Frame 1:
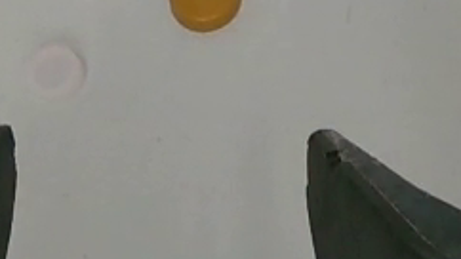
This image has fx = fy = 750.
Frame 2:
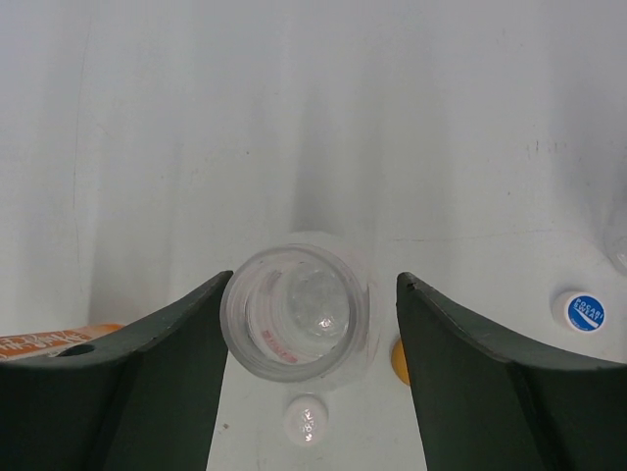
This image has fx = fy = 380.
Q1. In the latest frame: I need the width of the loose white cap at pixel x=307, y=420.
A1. 32 millimeters

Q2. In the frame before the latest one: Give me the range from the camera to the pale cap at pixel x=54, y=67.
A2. 425 millimeters

